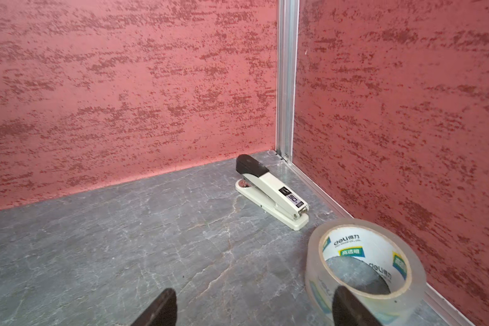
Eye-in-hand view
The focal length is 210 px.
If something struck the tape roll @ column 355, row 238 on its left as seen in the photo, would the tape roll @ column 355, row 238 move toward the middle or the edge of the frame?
The edge.
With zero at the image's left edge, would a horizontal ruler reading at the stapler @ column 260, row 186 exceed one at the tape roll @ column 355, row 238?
No.
